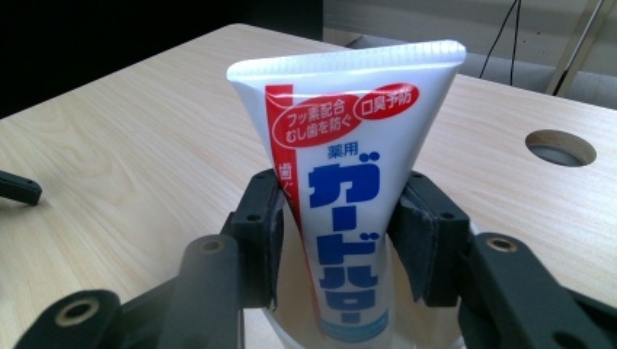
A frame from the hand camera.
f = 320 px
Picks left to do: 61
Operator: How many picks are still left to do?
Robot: There are 61 picks left to do.
Operator: Is the white toothpaste tube near [349, 189] or the spot at [505, 138] the nearer one?
Robot: the white toothpaste tube near [349, 189]
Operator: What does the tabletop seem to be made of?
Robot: It seems to be made of light wood or a wood-look laminate.
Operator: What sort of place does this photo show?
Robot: It shows an indoor spot at a desk or table with a round hole in its top.
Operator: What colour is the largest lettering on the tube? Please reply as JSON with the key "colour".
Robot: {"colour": "blue"}
